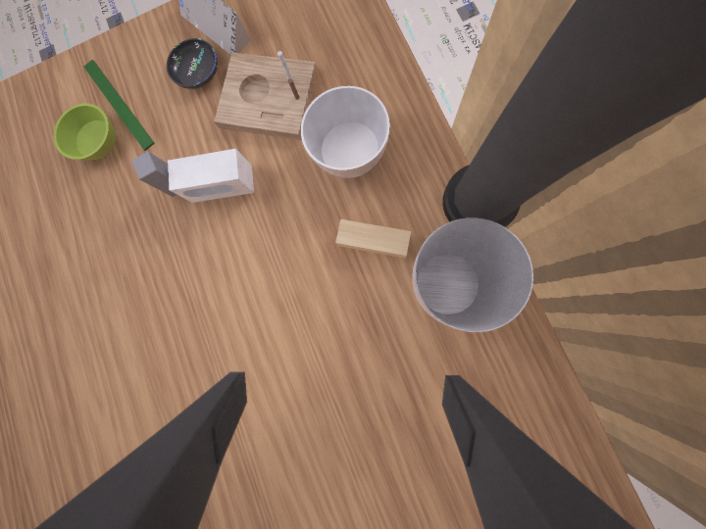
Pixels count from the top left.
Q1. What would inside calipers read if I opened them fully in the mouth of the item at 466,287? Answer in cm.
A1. 10

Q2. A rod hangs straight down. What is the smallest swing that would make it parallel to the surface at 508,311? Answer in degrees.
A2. 2

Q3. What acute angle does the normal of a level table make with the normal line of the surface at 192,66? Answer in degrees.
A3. 0

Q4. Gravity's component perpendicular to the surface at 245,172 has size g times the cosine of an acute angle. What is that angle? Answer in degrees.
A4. 90

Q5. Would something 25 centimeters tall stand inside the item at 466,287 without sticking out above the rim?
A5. No

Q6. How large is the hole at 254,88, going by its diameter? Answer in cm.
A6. 4

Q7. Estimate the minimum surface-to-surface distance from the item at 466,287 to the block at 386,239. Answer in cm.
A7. 2

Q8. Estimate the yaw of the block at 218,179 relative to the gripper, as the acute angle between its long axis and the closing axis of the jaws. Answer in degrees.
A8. 8

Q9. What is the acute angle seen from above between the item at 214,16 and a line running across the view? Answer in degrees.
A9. 41

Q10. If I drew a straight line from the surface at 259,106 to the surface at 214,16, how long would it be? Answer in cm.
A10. 15

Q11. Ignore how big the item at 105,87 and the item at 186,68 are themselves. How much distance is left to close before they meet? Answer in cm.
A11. 8

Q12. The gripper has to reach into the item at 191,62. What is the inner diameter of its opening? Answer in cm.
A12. 7

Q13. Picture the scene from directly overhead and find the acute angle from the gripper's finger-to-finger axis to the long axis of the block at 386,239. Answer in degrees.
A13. 10

